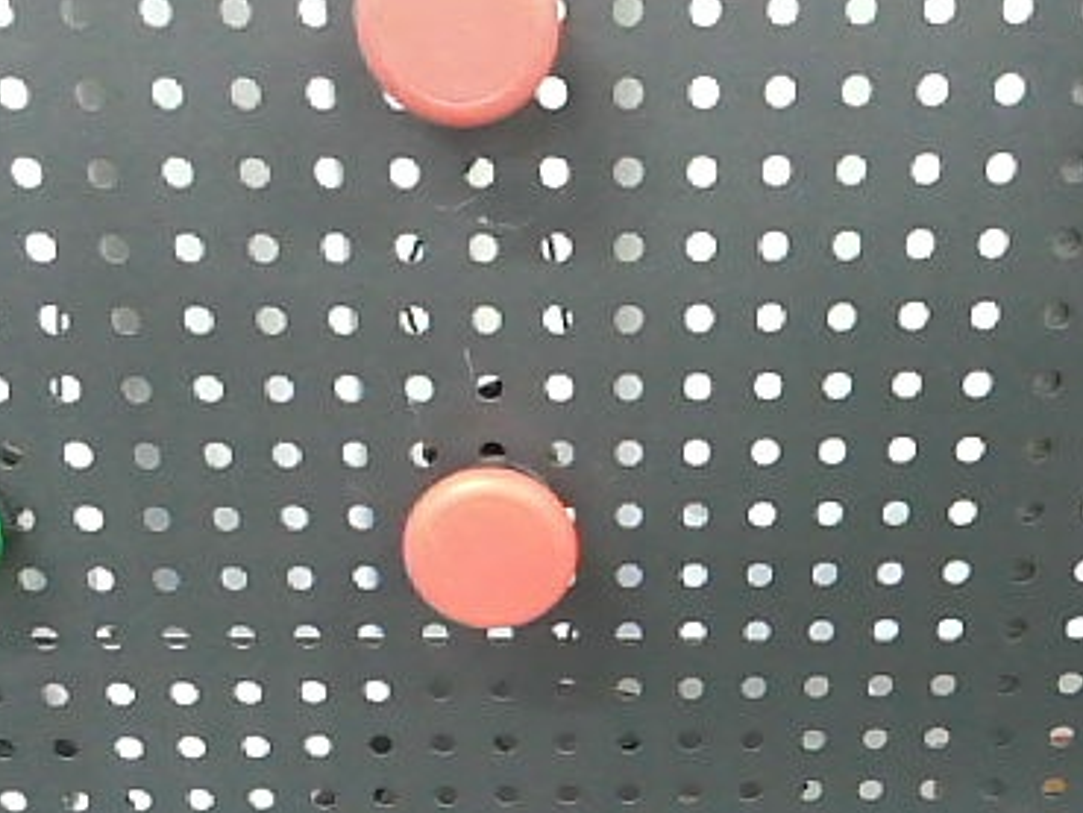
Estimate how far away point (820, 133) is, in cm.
30.5
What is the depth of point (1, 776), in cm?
37.2
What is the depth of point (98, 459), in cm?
33.2
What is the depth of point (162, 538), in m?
0.341
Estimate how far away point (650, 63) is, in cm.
29.8
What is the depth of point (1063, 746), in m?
0.371
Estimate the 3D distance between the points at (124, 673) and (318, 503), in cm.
6.9
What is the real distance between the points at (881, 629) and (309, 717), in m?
0.144
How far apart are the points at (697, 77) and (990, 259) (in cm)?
7.5
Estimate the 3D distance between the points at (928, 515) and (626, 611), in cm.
7.6
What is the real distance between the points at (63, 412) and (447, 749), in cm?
12.2
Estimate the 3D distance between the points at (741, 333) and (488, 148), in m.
0.068
